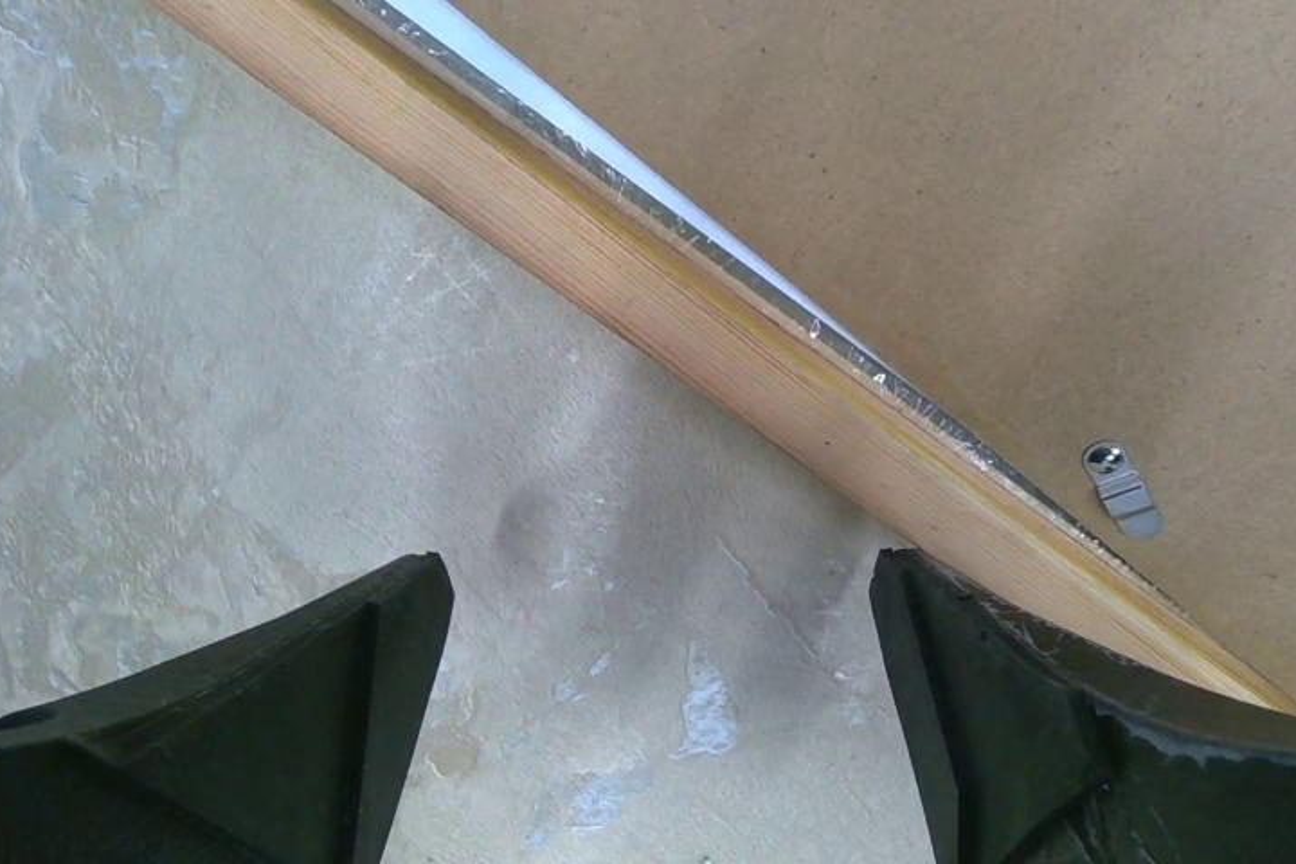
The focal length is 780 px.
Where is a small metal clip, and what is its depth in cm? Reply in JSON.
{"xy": [1109, 463], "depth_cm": 14.7}
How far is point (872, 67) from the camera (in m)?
0.136
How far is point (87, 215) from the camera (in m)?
0.155
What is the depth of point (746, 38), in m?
0.136
